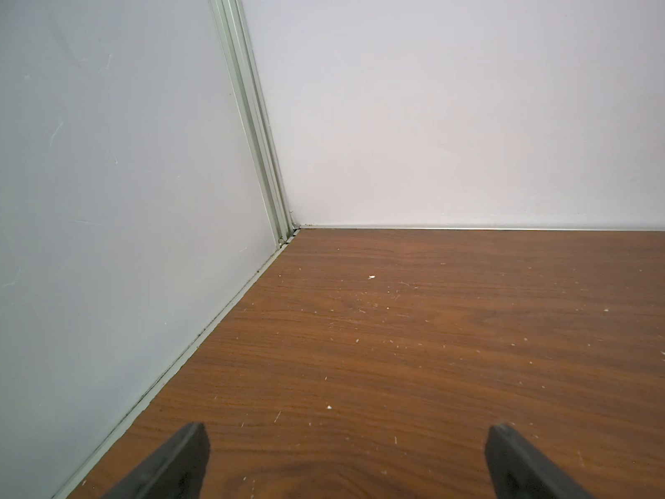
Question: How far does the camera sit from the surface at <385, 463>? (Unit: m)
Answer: Approx. 0.176 m.

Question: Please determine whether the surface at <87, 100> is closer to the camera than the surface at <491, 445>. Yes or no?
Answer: No.

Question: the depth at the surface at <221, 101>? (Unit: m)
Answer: Approx. 0.403 m.

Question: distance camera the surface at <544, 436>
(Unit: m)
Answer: Approx. 0.173 m.

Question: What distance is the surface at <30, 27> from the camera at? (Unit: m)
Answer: Approx. 0.230 m.

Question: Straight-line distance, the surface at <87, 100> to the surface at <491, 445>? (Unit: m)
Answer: Approx. 0.366 m.

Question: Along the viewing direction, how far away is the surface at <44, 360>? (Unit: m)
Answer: Approx. 0.234 m.

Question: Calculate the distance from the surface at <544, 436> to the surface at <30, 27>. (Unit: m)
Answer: Approx. 0.459 m.

